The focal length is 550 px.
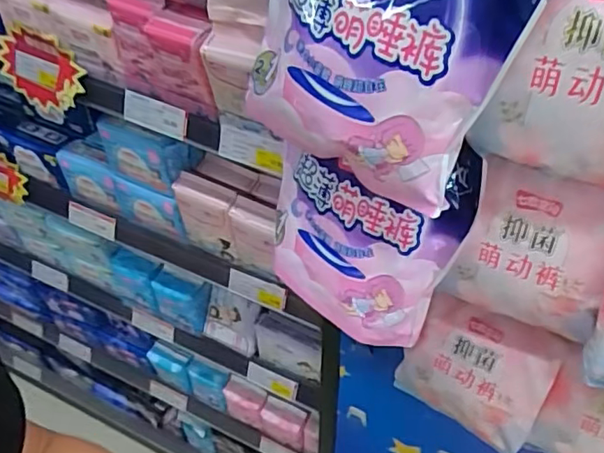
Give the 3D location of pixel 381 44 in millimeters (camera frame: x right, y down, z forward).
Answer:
(58, -132, 391)

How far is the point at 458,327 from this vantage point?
571 mm

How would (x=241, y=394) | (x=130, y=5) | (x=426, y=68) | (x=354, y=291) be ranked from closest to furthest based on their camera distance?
(x=426, y=68) < (x=354, y=291) < (x=130, y=5) < (x=241, y=394)

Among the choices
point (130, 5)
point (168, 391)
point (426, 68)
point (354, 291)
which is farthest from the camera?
point (168, 391)

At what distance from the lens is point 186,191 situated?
31.24 inches

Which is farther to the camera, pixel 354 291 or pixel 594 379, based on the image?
pixel 354 291

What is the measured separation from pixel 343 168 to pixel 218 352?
23.31 inches

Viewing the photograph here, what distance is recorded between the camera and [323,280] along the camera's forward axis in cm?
55.5

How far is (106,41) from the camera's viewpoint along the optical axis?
2.237ft

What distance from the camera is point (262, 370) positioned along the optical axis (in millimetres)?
985

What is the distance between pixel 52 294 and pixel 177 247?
18.88 inches

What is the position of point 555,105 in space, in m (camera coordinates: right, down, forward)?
(0.175, -0.084, 0.362)

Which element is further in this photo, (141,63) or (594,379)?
(141,63)

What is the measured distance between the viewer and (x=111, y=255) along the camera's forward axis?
101.0 centimetres

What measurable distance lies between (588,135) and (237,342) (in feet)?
2.468

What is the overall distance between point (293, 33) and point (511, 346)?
1.211 feet

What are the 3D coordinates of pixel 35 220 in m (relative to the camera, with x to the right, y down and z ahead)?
(-0.472, -0.011, 1.056)

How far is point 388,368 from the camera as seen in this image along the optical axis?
728 millimetres

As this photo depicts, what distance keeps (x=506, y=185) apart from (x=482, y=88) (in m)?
0.108

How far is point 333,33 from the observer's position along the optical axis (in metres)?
0.421

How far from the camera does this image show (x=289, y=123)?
18.63 inches

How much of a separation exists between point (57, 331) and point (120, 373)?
18.0 cm

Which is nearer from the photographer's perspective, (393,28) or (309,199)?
(393,28)
